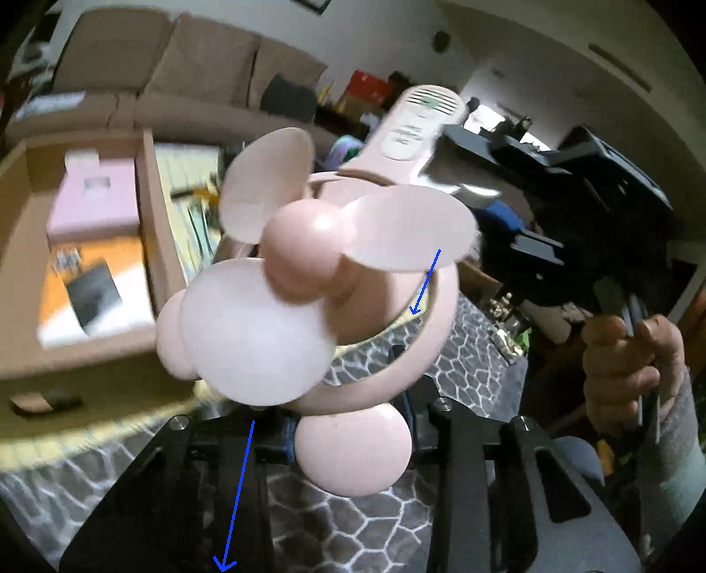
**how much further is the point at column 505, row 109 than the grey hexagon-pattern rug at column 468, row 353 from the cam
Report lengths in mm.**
approximately 2304 mm

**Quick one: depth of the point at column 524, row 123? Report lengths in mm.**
approximately 1579 mm

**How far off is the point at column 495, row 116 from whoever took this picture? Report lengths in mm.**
approximately 2787 mm

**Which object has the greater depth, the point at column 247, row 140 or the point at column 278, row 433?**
the point at column 247, row 140

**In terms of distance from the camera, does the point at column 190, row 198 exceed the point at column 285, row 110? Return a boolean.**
false

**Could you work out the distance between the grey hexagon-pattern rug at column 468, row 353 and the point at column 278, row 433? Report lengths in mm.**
approximately 404 mm

